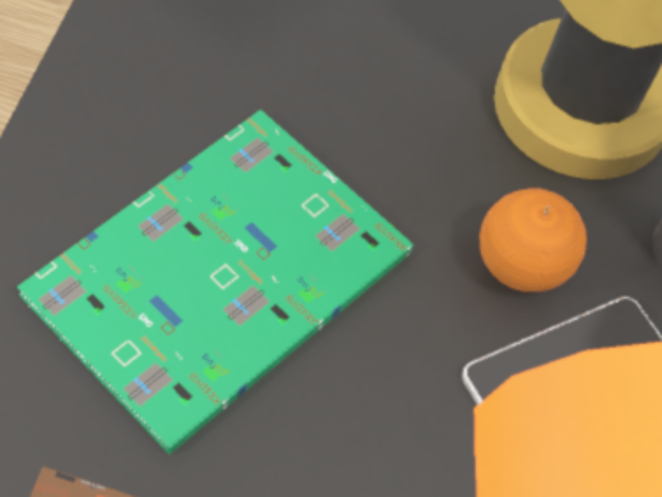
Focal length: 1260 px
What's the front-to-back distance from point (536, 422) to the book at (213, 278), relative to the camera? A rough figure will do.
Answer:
0.65 metres
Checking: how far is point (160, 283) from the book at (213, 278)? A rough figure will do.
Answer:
0.04 metres
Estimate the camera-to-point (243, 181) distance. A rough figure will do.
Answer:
0.94 metres
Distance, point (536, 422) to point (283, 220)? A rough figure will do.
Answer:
0.69 metres
